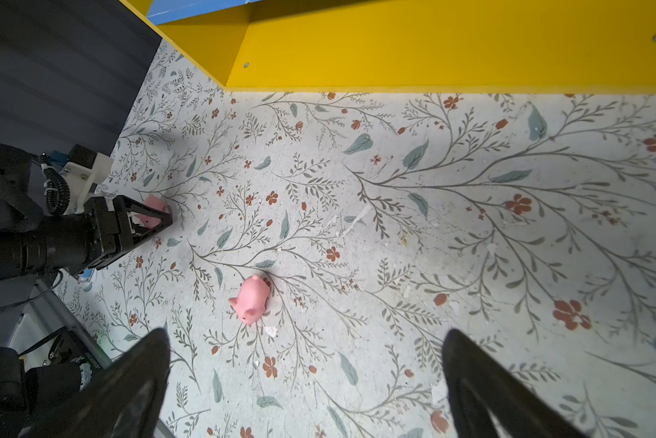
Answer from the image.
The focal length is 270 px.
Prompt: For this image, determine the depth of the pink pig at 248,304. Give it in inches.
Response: Approx. 11.1 inches

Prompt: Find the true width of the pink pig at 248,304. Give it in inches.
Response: Approx. 1.6 inches

